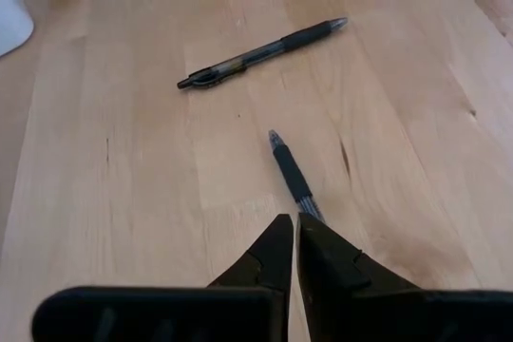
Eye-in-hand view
In the tool frame, the up-or-down offset from the tool line to the black pen near 204,79 is 43 mm up.
Distance from the fingertips to the rubber grip near 291,171: 87 mm.
Laterally, the black pen near 204,79 lies away from the gripper tips by 56 mm left.
